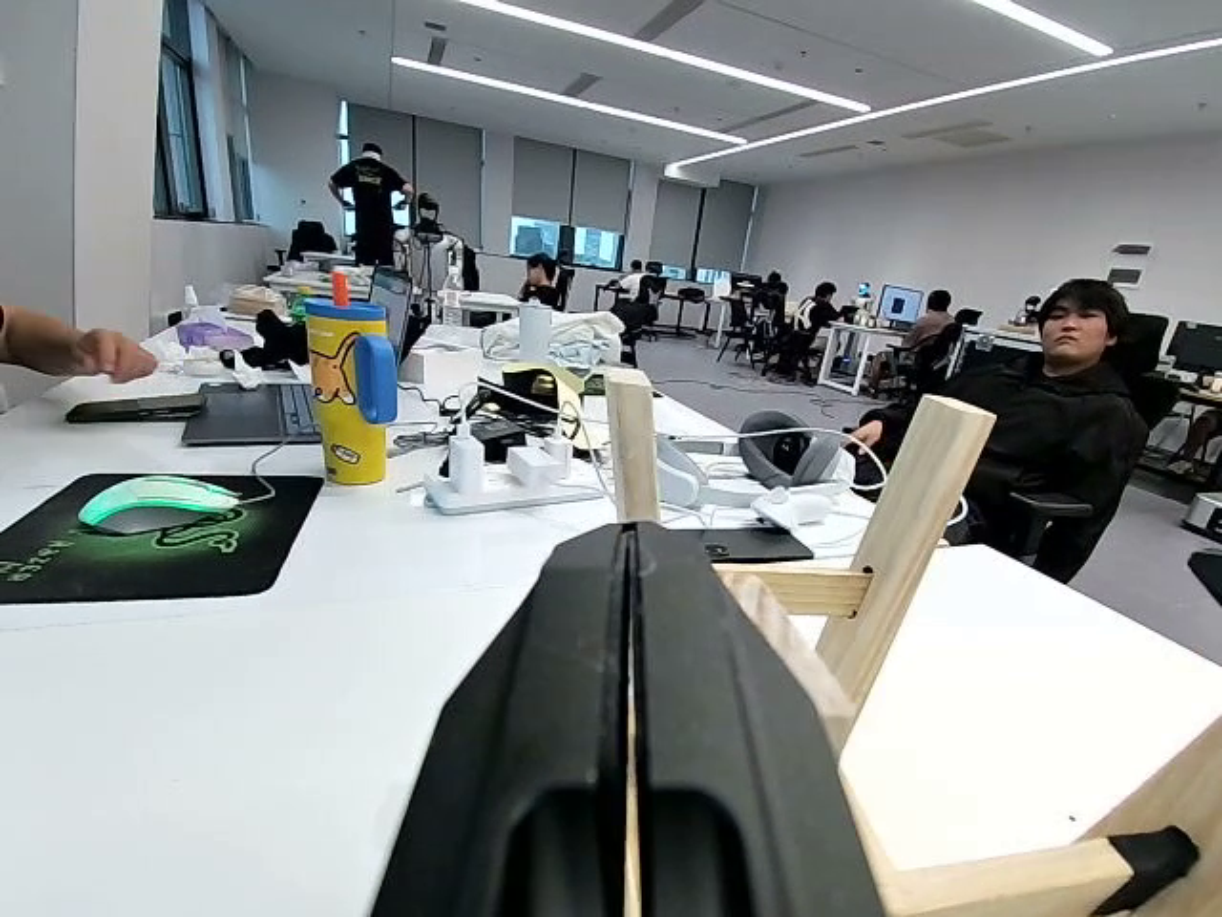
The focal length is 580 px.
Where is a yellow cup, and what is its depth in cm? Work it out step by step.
Pixel: (354, 371)
Edges: (346, 308), (368, 483)
Size in the image = sqrt((368 - 346)**2 + (483 - 308)**2) = 176 px
Real size ~ 20.4 cm
Depth = focal length * real size / size in the image = 580 * 20.4 / 176 = 67.2 cm
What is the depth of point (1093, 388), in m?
1.468
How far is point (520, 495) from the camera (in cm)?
69.2
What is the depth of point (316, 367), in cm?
65.9
